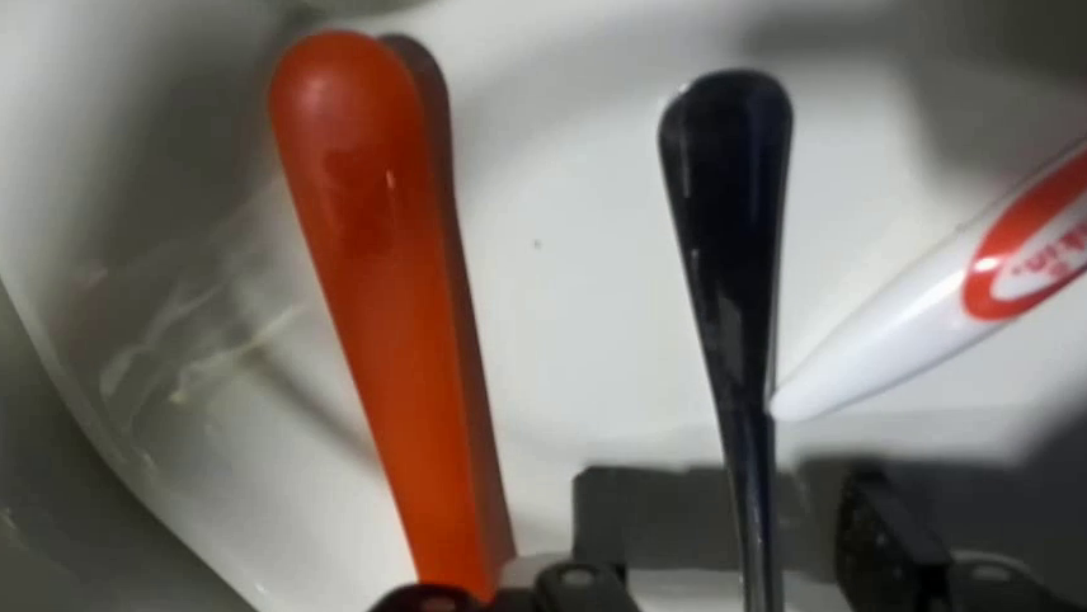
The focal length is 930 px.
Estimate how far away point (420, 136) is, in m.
0.140
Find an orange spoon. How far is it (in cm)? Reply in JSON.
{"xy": [367, 172], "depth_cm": 13.9}
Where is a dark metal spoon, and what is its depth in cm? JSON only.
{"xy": [728, 117], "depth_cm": 13.9}
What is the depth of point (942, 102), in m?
0.138
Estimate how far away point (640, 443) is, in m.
0.168
